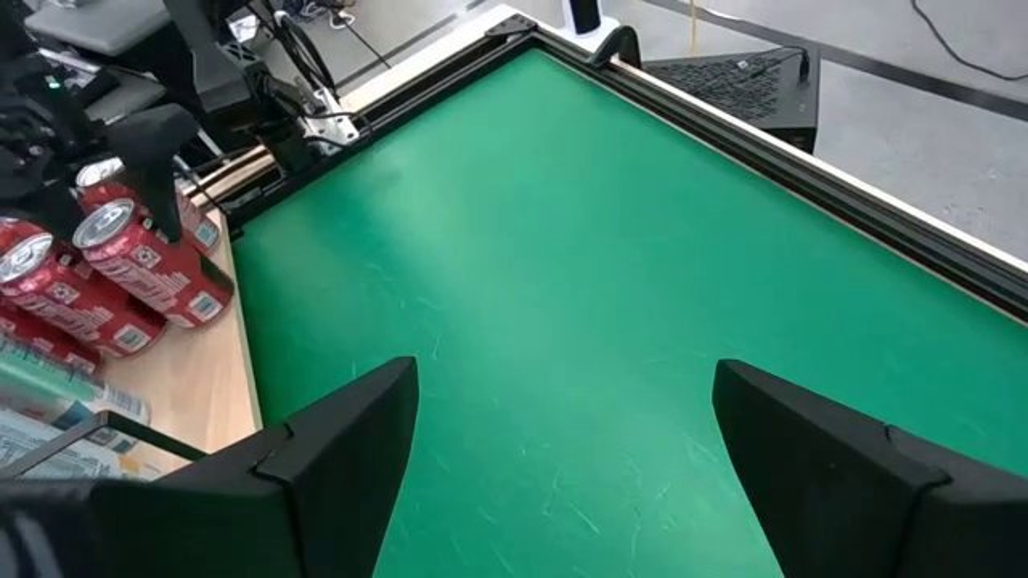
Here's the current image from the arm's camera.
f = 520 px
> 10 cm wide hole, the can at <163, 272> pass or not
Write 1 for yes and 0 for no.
1
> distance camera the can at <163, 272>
Looks like 45.3 cm.
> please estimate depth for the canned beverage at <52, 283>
Close to 41.8 cm.
